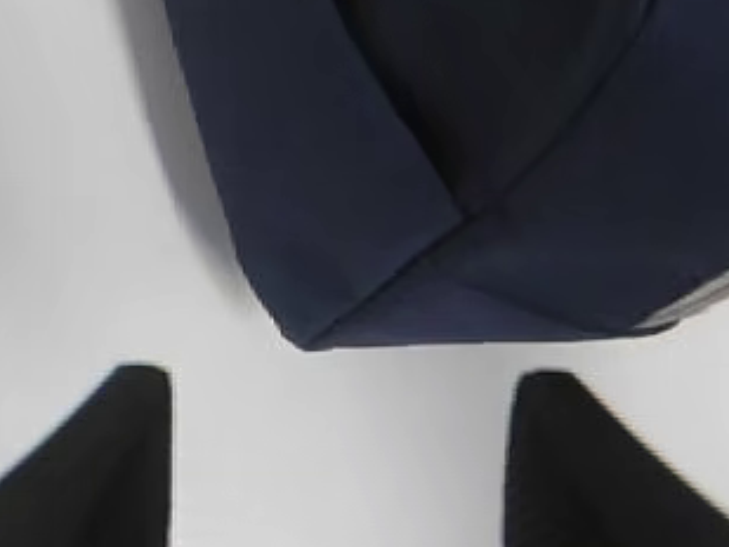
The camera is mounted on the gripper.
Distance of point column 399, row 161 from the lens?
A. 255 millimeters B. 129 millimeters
A.
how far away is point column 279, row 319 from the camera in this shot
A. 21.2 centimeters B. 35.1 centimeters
B.
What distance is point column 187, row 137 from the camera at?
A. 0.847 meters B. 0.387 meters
B.
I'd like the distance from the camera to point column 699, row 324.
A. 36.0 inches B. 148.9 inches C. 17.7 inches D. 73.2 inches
C.
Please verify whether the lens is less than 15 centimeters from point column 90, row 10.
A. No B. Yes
A.
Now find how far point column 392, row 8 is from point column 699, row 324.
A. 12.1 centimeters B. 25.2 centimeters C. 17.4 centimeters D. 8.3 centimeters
B.
